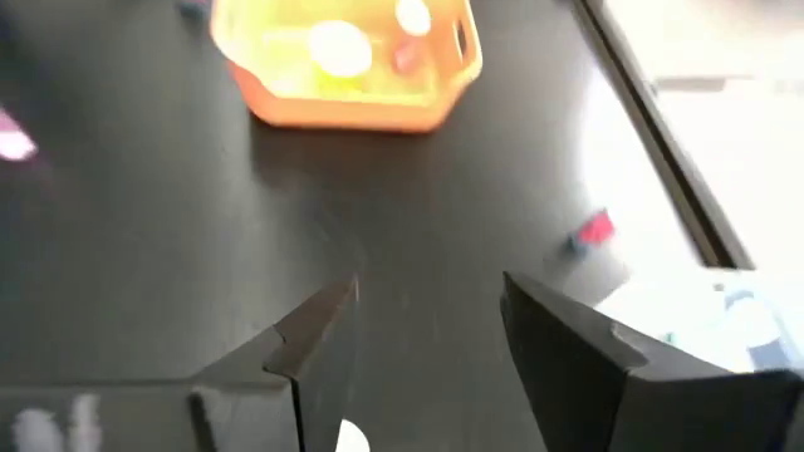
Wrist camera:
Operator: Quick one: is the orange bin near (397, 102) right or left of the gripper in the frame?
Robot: left
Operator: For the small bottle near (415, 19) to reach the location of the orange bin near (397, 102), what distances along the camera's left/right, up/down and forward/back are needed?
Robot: left: 1.5 cm, then down: 8.0 cm, then back: 2.4 cm
